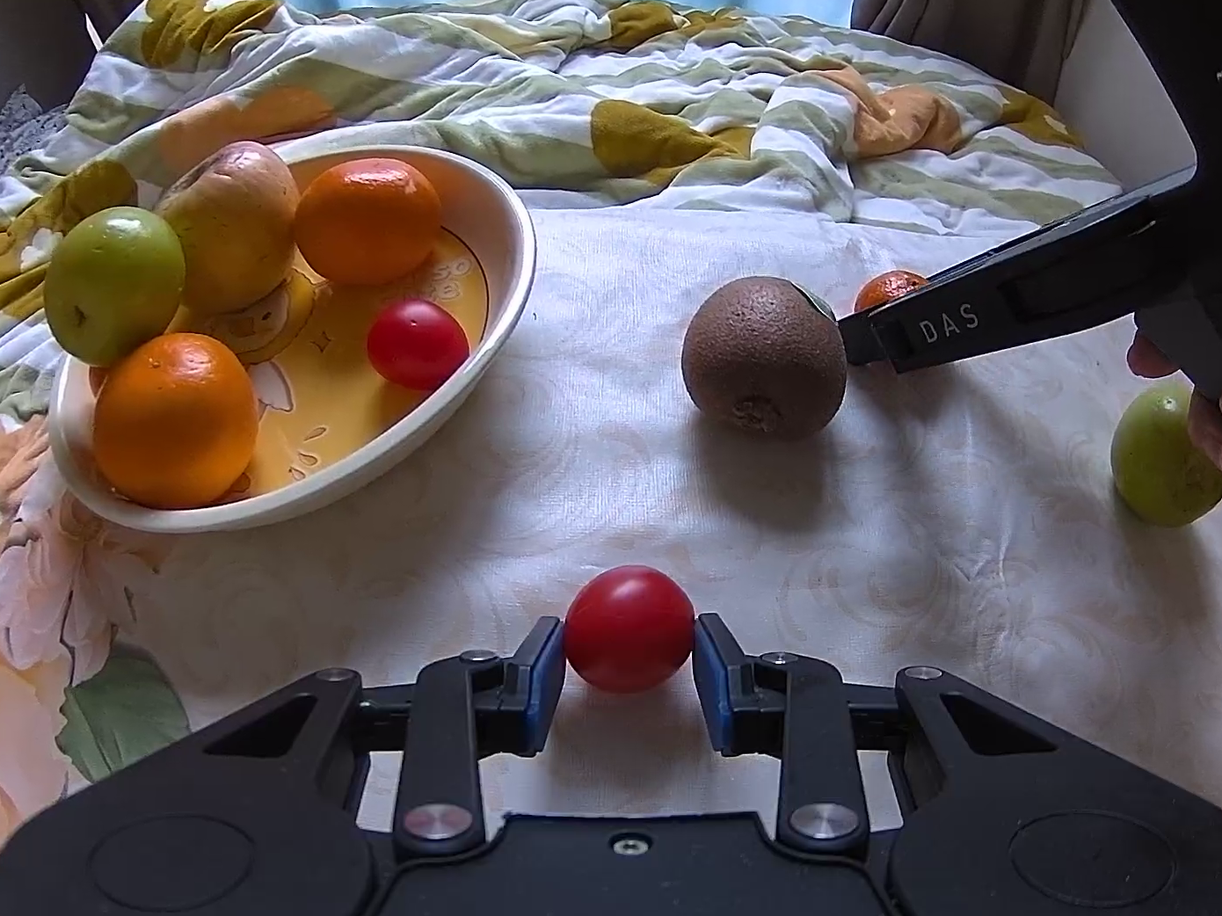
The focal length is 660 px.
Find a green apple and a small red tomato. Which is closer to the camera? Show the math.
Green apple: at (1162, 458), depth ≈ 17.3 cm
Small red tomato: at (628, 641), depth ≈ 13.6 cm
Depths: 13.6 < 17.3
Closer: small red tomato
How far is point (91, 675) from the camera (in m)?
0.153
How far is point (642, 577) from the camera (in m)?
0.144
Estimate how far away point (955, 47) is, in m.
1.003
